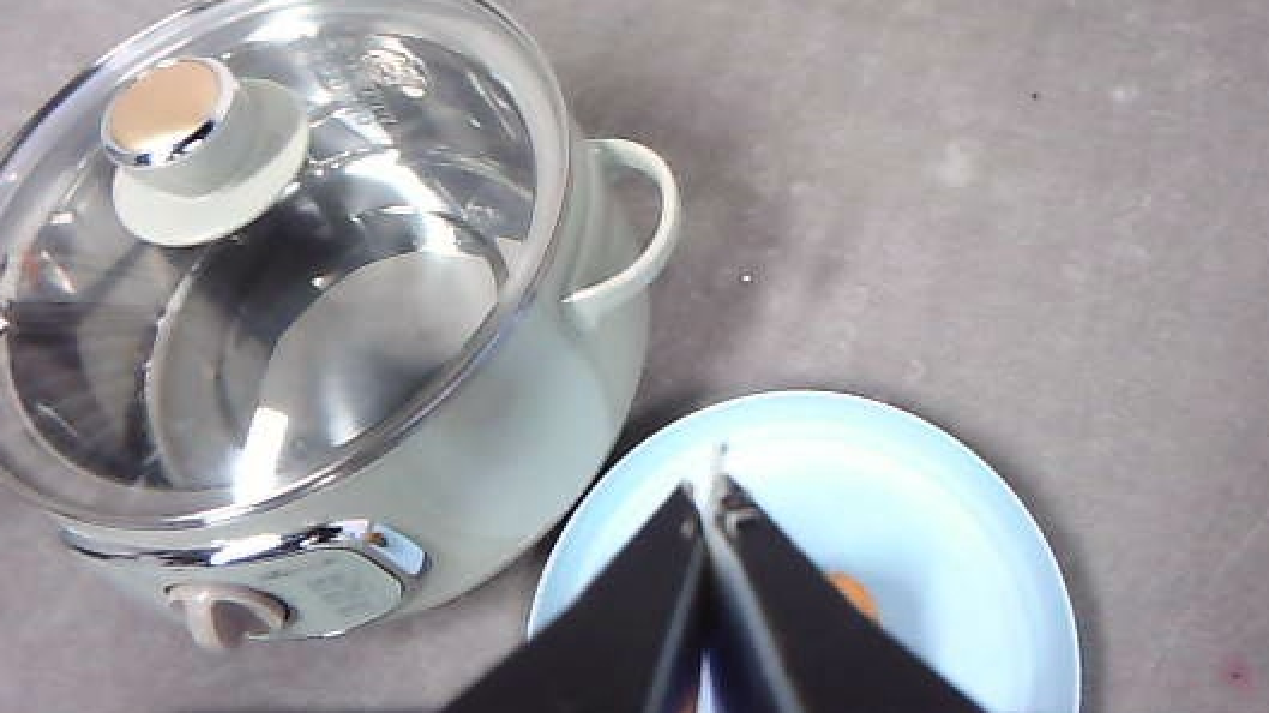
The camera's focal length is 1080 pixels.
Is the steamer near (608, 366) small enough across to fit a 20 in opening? yes
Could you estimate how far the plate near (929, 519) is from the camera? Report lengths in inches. 16.7 in from the camera.
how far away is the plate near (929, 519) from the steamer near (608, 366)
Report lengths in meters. Around 0.140 m.
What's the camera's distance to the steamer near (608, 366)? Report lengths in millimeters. About 413 mm.
